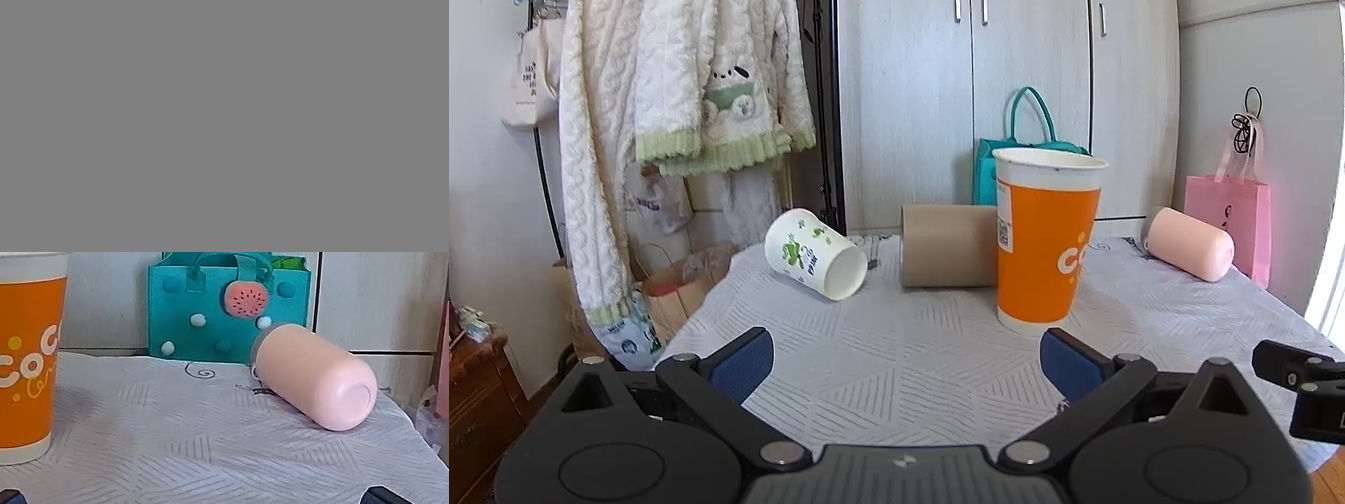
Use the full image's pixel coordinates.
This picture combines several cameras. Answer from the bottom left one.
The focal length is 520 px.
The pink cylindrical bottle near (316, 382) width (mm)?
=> 59 mm
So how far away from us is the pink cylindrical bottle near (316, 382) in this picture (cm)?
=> 37.5 cm
